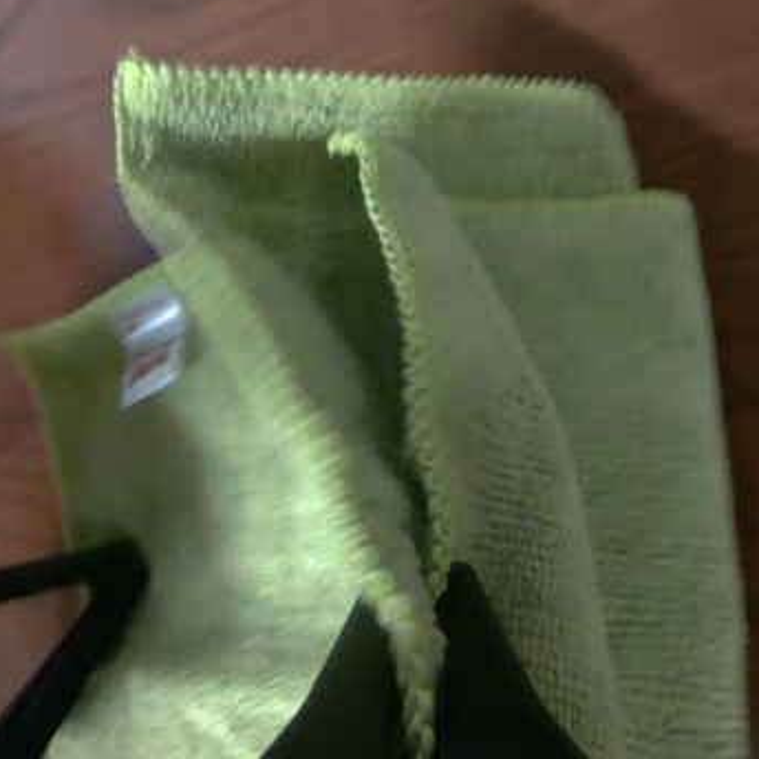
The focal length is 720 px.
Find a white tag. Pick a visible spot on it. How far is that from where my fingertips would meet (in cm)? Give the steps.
Where the fingertips would meet: pixel (406, 622), depth ≈ 9.5 cm
White tag: pixel (146, 321), depth ≈ 23.1 cm
Ahead = object depth − fingertip depth = 23.1 − 9.5 = 13.6 cm
Right of the fingertips ≈ -8.4 cm
Down from the fingertips ≈ -4.7 cm
Total distance = √(ahead² + right² + down²) = √(13.6² + (-8.4)² + (-4.7)²) = 16.7 cm
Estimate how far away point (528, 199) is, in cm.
16.3
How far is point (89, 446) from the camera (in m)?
0.242
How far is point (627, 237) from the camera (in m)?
0.154
